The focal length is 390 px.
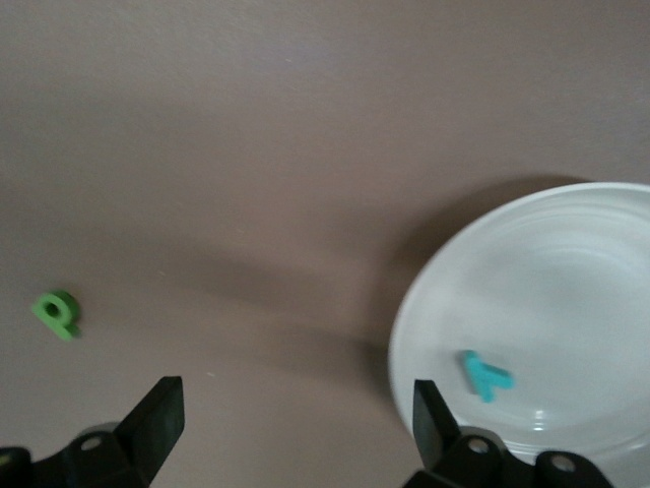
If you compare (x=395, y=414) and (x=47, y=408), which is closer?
(x=395, y=414)

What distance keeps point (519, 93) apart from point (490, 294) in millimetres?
110

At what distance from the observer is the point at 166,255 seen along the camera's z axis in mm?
247

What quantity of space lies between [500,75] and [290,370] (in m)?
0.214

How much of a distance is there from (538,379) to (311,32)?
0.792 ft

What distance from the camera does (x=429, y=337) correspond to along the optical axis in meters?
0.234

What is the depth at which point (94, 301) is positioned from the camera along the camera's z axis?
262mm

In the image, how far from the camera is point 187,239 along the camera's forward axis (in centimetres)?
24.2

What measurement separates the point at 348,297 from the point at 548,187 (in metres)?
0.129

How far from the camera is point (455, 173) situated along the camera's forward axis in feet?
0.708

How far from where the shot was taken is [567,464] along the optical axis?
0.309ft

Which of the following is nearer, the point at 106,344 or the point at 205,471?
the point at 106,344

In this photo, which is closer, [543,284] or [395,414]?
[543,284]

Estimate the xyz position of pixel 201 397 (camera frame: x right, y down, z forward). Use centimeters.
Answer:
(-8.9, 10.7, 27.6)

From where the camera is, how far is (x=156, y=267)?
250mm

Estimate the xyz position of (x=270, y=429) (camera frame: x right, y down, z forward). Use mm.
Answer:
(-41, 131, 279)

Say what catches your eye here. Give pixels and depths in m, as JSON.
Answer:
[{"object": "cream-beige round plate", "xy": [569, 254], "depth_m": 0.217}]

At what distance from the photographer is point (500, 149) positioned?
0.210 metres
